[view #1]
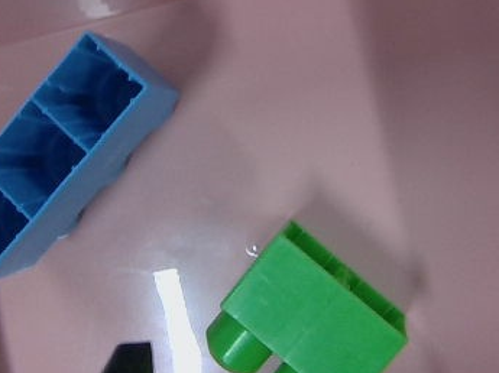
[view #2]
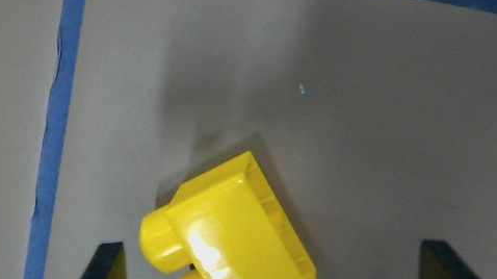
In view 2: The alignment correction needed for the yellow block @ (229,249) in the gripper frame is 0.015m left and 0.006m down.
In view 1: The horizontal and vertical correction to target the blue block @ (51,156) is 0.119m left and 0.028m up.
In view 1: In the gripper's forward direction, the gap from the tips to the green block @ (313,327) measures 0.098m.
